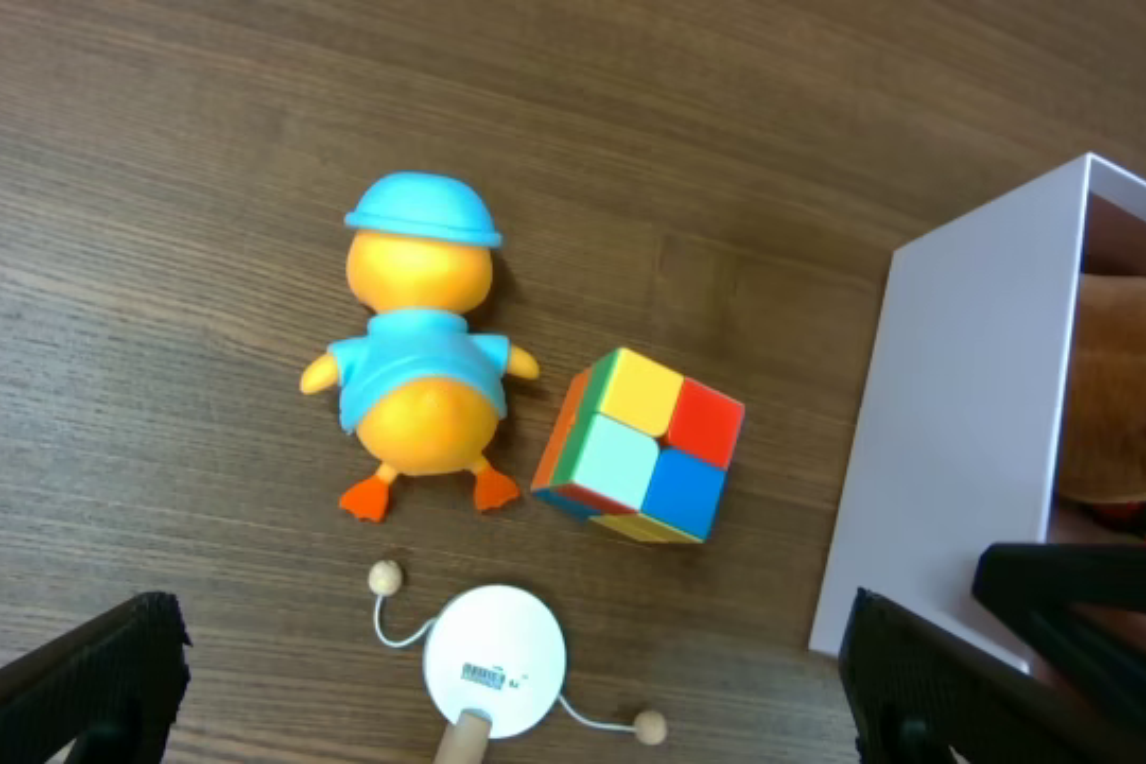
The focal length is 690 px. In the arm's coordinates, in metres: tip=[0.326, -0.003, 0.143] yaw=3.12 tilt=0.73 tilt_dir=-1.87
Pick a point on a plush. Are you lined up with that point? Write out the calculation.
Plush: pixel (1125, 448)
Going straight down, the gripper lands at: (409, 579)
Gap right in the picture ~ 0.261 m
Gap up in the picture ~ 0.048 m
Picture right, in the arm's axes = (cos(yaw), sin(yaw)) = (cos(3.12), sin(3.12)) = (-1.000, 0.022)
Picture up, in the arm's axes = (-sin(yaw), cos(yaw)) = (-0.022, -1.000)
Move = gap right * picture right + gap up * picture up = 0.261 * (-1.000, 0.022) + 0.048 * (-0.022, -1.000) = (-0.262, -0.042) m
Target = tip + move = (0.326, -0.003) + (-0.262, -0.042) = (0.064, -0.045) m
Length of the move = sqrt((-0.262)**2 + (-0.042)**2) = 0.265 m
Lined up (within 0.02 m)? 0.265 >= 0.02, so no
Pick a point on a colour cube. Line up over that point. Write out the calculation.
Colour cube: pixel (635, 459)
Going straight down, the gripper lands at: (409, 579)
Gap right in the picture ~ 0.066 m
Gap up in the picture ~ 0.038 m
Picture right, in the arm's axes = (cos(yaw), sin(yaw)) = (cos(3.12), sin(3.12)) = (-1.000, 0.022)
Picture up, in the arm's axes = (-sin(yaw), cos(yaw)) = (-0.022, -1.000)
Move = gap right * picture right + gap up * picture up = 0.066 * (-1.000, 0.022) + 0.038 * (-0.022, -1.000) = (-0.067, -0.037) m
Target = tip + move = (0.326, -0.003) + (-0.067, -0.037) = (0.259, -0.040) m
Length of the move = sqrt((-0.067)**2 + (-0.037)**2) = 0.077 m
Lined up before moving (within 0.02 m)? 0.077 >= 0.02, so no
